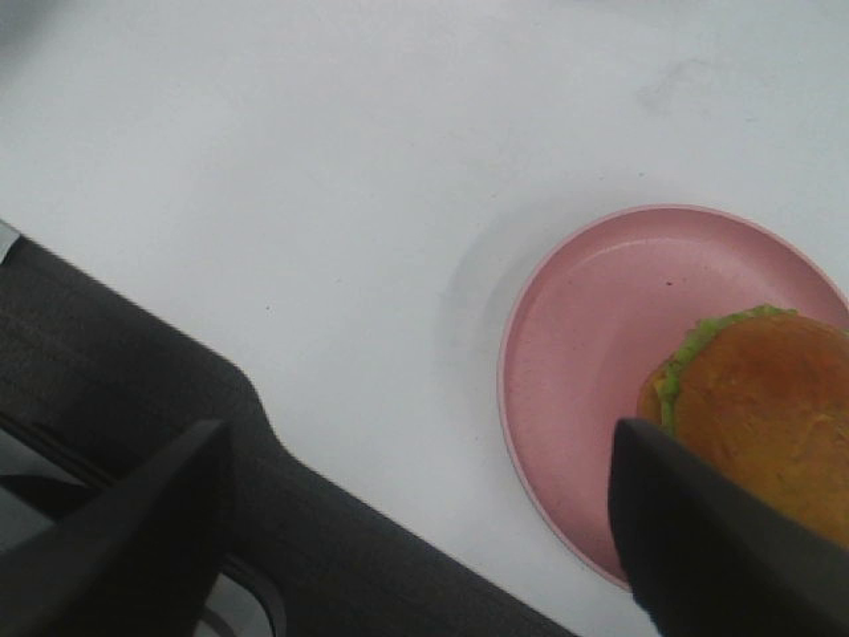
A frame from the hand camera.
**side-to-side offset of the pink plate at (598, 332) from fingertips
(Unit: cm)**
About 10.3cm to the right.

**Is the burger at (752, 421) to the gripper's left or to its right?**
Right, as far as I can tell.

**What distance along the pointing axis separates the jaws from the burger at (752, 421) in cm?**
13.4cm or so.

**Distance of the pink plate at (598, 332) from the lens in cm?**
Close to 37.3cm.

